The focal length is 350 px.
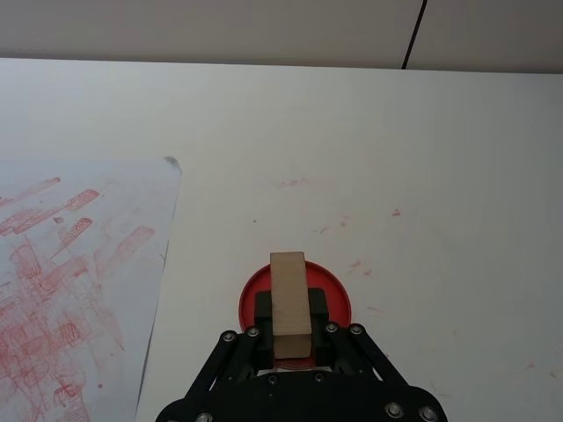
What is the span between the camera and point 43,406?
16.4 cm

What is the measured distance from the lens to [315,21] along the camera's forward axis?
35.2 cm

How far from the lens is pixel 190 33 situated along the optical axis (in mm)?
361

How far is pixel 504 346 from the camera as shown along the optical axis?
196mm

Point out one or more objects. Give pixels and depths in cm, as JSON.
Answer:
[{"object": "stamp", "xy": [289, 303], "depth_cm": 15.6}]

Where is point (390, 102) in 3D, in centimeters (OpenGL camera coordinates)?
(11.1, 11.0, -34.9)

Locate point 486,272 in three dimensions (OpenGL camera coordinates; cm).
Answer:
(13.7, -4.1, -22.8)

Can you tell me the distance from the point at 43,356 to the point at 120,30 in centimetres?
32.1

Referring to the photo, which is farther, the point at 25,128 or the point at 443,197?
the point at 25,128

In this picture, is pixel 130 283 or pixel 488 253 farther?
pixel 488 253

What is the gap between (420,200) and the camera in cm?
26.9

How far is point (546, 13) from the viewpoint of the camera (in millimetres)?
350

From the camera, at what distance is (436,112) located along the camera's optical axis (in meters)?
0.342

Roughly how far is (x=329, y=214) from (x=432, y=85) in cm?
21.7

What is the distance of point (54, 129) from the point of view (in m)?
0.298

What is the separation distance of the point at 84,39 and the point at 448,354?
435 mm

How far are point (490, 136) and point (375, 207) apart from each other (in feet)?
0.515

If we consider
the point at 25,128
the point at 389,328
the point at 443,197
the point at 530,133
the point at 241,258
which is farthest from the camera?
the point at 530,133
